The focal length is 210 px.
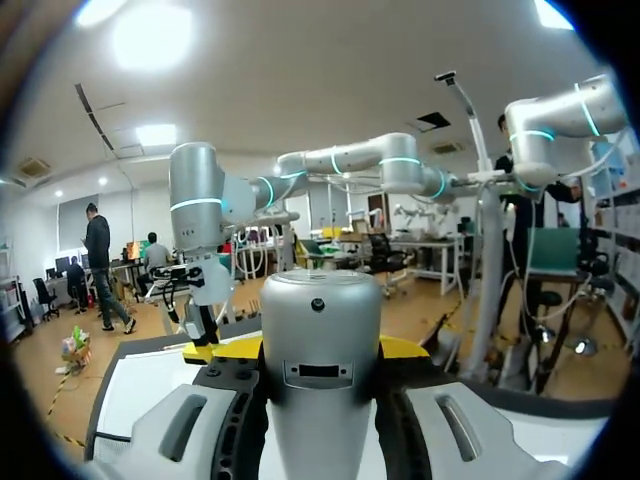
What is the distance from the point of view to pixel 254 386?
0.198 ft

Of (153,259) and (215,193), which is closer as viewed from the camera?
(215,193)

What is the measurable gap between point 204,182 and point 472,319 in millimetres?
2386

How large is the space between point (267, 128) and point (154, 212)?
9.722 ft

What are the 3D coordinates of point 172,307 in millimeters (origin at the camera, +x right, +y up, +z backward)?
(-259, -101, -281)

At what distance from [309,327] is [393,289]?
125.65 inches

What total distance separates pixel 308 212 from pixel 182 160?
4.982 meters

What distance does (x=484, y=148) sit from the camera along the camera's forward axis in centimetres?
65.1

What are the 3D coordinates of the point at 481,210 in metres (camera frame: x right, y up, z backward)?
(0.681, 0.162, -0.731)

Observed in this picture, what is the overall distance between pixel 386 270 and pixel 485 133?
3.023 metres

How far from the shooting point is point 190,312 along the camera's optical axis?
0.297 metres

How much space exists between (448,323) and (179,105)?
3.848 meters

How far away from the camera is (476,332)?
0.794m

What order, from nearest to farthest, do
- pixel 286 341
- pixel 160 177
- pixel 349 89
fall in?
1. pixel 286 341
2. pixel 349 89
3. pixel 160 177

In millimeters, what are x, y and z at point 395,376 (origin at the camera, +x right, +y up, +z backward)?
(26, -48, -66)

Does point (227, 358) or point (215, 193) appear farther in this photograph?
point (215, 193)

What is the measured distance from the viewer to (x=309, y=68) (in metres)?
1.532

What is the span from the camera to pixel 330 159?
2.119 ft

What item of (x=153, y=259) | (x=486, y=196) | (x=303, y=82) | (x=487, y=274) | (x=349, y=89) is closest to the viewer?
(x=486, y=196)

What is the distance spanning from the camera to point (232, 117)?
2252 millimetres

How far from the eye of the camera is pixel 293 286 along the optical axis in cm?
7.3

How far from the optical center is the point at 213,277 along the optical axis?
313 mm

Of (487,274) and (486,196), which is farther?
(487,274)
